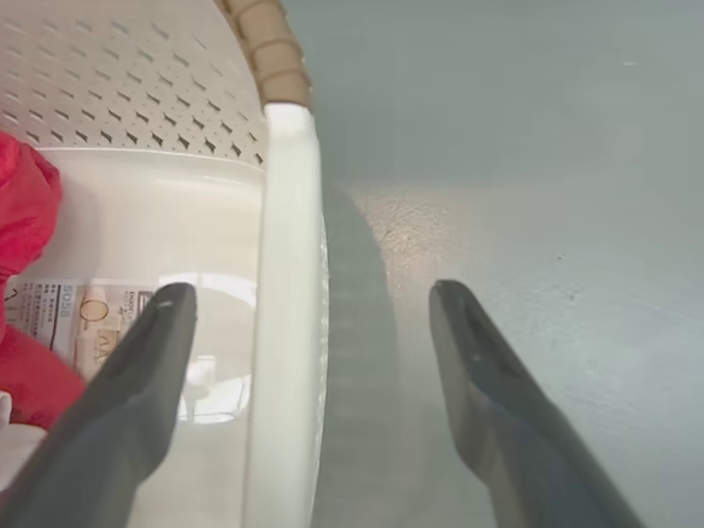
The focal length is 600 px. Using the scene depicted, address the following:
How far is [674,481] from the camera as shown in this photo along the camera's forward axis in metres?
0.224

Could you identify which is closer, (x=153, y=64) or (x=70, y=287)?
(x=153, y=64)

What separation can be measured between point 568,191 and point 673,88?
5.9cm

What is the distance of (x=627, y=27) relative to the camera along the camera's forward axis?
25.5cm

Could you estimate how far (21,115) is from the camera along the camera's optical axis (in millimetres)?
241

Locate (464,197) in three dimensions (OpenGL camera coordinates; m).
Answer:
(0.047, 0.028, -0.254)

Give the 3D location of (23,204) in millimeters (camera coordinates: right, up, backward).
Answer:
(-126, 23, -225)

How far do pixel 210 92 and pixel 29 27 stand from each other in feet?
0.196

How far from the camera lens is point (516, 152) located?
25.4 cm

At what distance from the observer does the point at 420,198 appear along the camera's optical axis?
0.843ft

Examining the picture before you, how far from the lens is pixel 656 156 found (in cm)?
24.4

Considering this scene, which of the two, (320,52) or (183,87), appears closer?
(183,87)

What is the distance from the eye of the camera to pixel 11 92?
22.8 centimetres

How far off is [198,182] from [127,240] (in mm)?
42

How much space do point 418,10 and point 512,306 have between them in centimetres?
13.7

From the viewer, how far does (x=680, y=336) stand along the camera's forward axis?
23.2 cm

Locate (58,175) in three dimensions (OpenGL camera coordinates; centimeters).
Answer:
(-12.7, 3.8, -25.6)

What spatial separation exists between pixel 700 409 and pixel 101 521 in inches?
8.93

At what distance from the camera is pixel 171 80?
20.9 cm

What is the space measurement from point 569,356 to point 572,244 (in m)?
0.045
